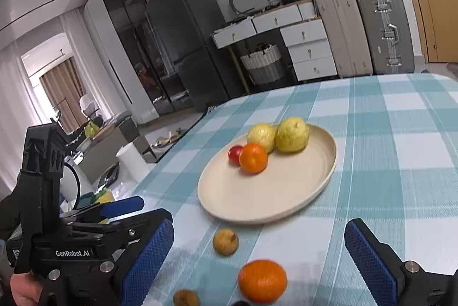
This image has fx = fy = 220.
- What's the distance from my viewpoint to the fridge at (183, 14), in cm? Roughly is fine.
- I'd say 150 cm.
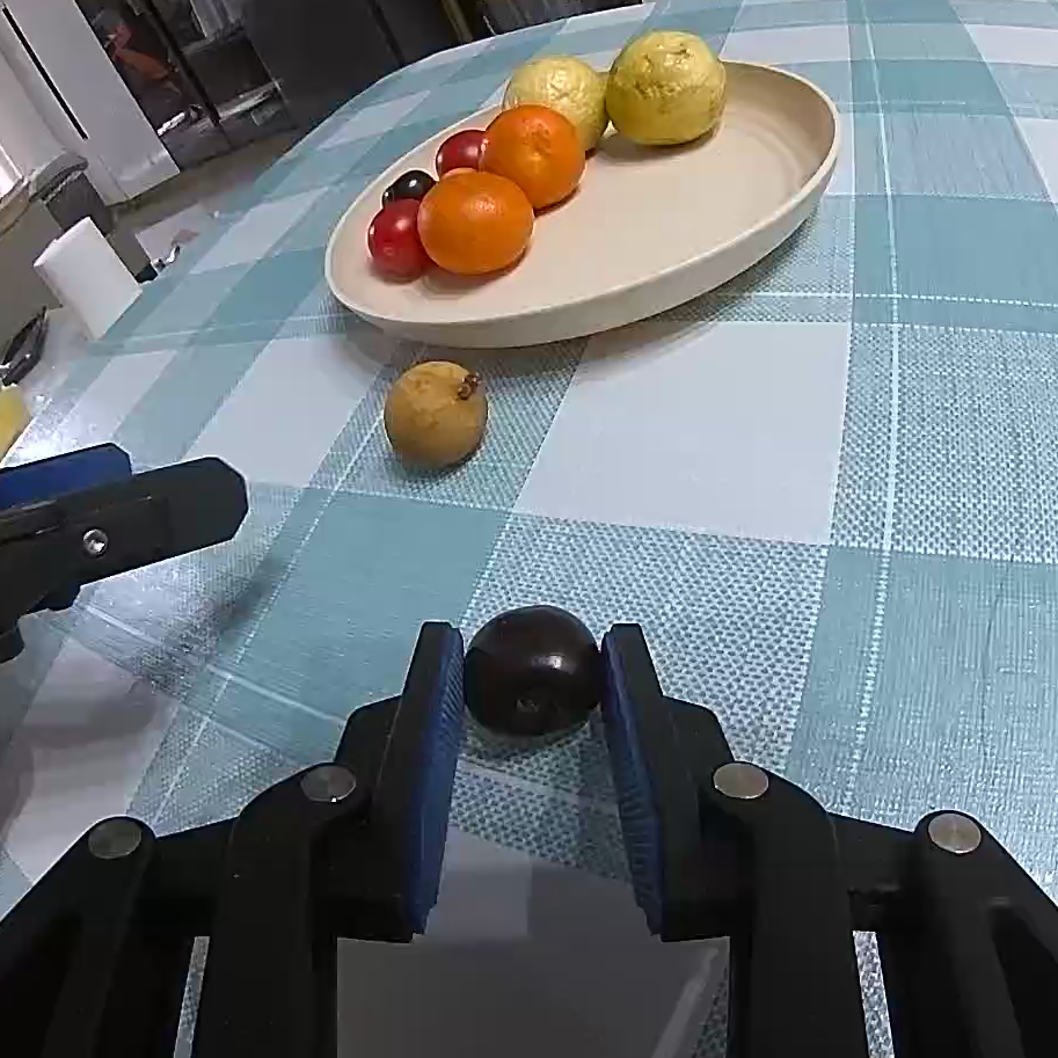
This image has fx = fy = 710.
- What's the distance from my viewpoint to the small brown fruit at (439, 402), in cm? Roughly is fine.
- I'd say 17 cm.
